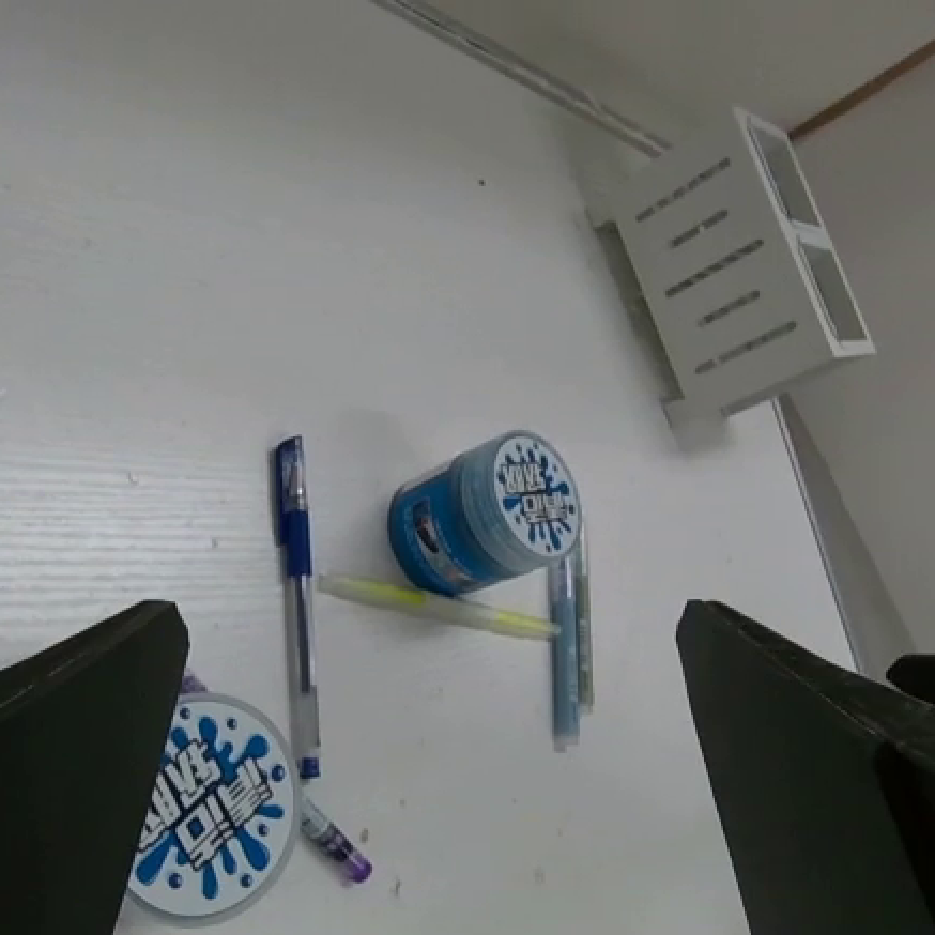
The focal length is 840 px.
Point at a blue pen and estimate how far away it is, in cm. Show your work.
Pixel: (292, 497)
Edge pixels: (287, 440), (308, 777)
Apparent span = sqrt((308 - 287)^2 + (777 - 440)^2) = 338 px
Actual span: about 14.5 cm
Distance = focal length * actual span / apparent span = 840 * 14.5 / 338 = 36.0 cm
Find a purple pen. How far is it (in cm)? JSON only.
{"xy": [319, 829], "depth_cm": 32.3}
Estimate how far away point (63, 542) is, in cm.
29.7
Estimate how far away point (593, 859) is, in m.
0.439
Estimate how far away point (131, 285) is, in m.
0.348
